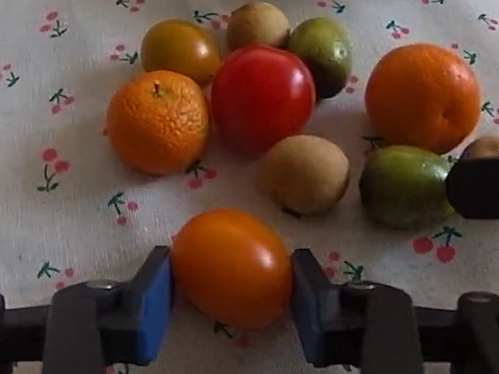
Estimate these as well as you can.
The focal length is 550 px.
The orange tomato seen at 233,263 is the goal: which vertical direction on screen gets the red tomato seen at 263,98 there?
down
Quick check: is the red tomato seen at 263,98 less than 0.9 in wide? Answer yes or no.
No.
